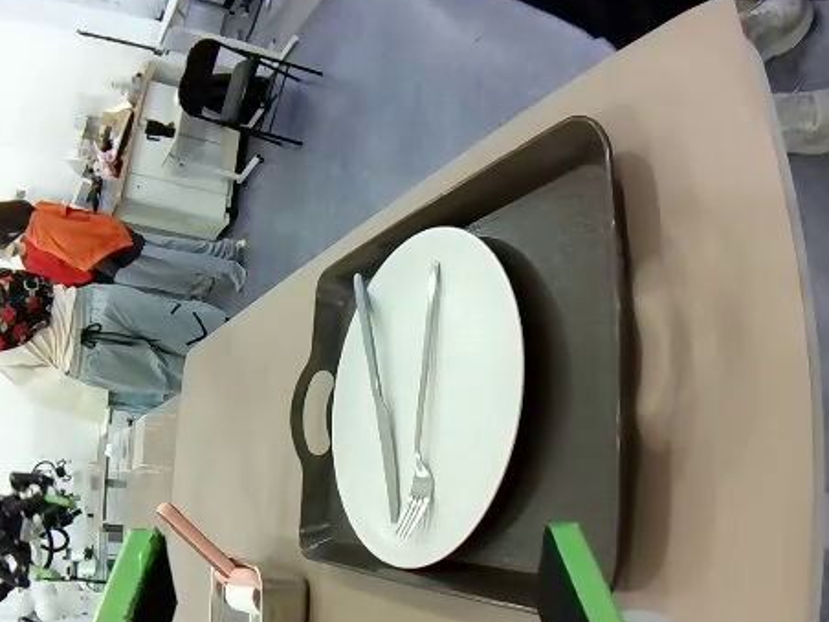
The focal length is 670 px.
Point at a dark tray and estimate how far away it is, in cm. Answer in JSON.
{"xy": [543, 208], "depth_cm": 43.7}
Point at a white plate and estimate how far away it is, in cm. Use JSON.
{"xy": [479, 369], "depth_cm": 44.8}
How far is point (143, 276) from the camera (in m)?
4.129
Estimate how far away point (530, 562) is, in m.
0.398
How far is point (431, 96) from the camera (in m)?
2.319
